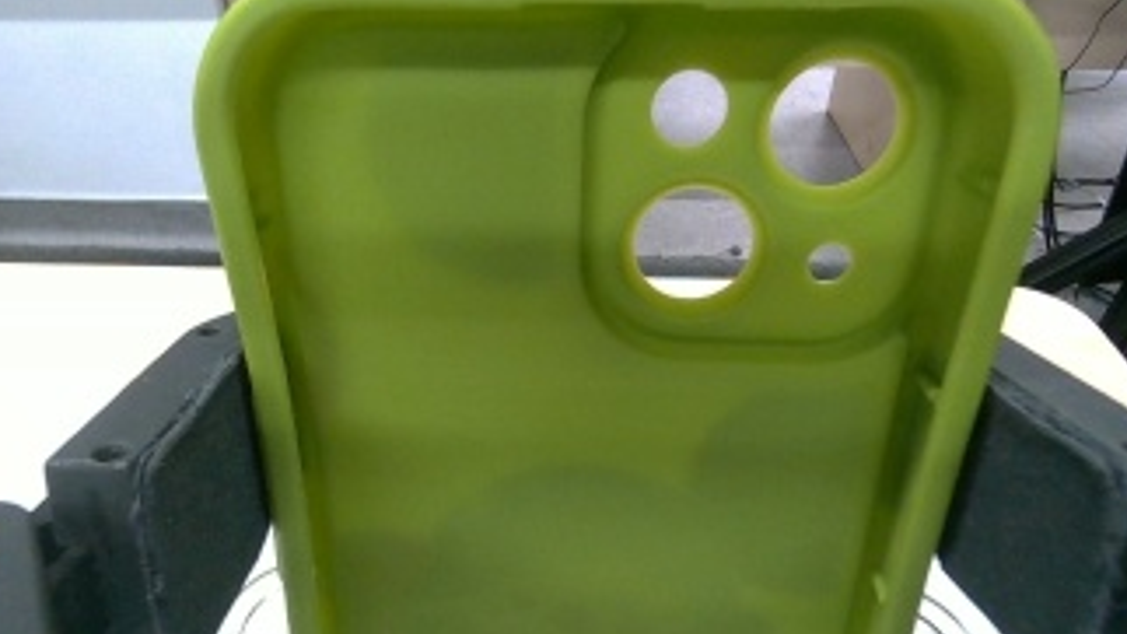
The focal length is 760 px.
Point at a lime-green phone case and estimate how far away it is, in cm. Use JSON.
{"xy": [614, 481], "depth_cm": 8.7}
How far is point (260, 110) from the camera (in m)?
0.071
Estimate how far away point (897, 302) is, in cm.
7.8
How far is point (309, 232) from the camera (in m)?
0.077
